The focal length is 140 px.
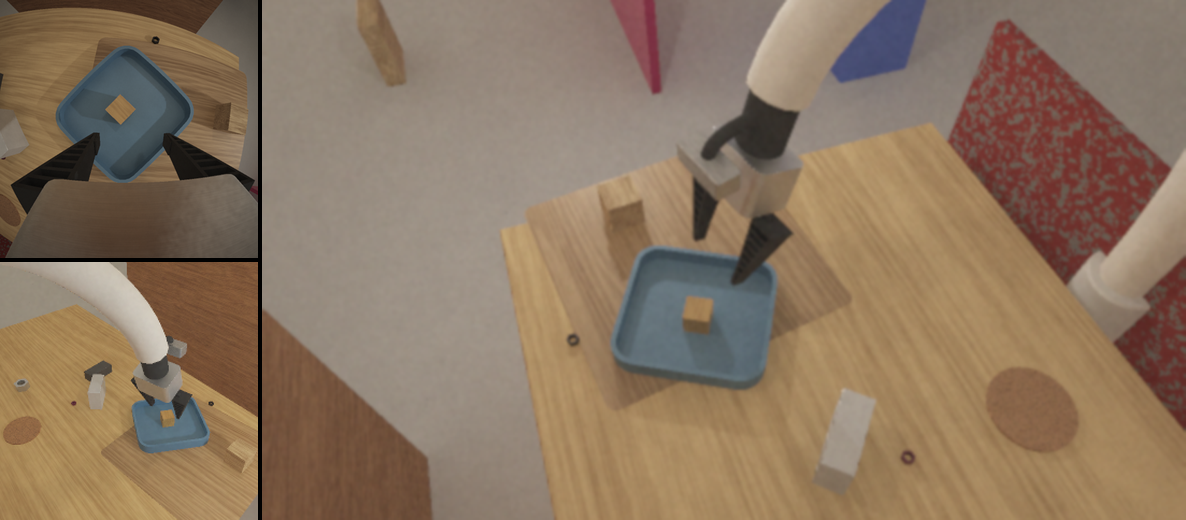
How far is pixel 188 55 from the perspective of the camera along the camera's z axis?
23.1 cm

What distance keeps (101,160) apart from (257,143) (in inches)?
52.17

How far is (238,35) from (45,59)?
4.946 feet

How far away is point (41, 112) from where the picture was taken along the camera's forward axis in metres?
0.227

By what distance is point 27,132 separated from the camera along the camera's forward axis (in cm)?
22.7

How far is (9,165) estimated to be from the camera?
8.99 inches

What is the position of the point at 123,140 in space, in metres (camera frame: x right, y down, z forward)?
(-0.008, 0.018, 0.230)

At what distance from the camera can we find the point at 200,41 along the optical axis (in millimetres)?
231

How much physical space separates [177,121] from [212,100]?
0.085m

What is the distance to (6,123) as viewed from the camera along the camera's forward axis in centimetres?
18.8

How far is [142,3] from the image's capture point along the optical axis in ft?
1.501

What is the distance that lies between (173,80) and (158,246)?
0.246 m

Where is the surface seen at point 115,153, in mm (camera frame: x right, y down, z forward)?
(-22, 39, 230)

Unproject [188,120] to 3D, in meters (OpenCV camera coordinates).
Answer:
(0.093, -0.013, 0.212)

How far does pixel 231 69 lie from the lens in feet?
0.770

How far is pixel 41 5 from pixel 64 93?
775mm

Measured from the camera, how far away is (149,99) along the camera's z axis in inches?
9.01
